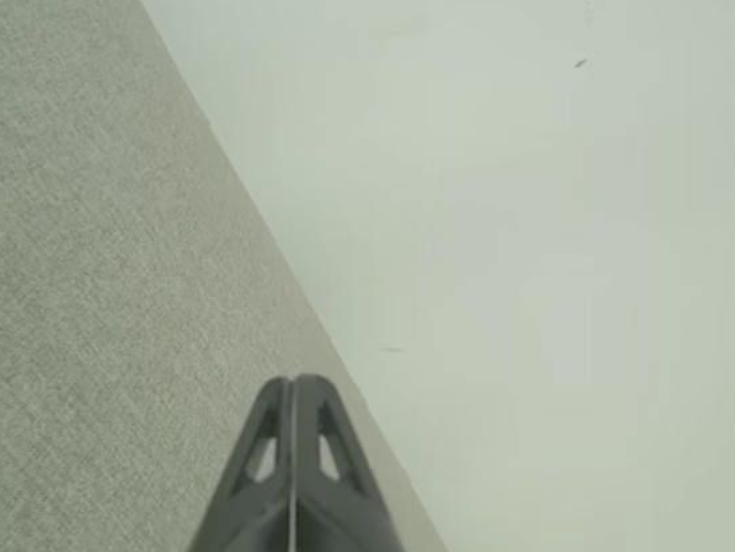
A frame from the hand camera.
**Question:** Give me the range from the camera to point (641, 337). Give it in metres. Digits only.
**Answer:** 0.663

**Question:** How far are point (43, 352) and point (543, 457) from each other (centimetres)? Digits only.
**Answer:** 62.2

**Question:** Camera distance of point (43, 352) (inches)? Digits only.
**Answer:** 7.8

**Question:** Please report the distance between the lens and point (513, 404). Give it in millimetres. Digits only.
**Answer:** 691

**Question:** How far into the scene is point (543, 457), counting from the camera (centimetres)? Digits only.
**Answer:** 71.6

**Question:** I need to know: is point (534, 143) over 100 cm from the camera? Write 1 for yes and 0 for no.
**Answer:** 0

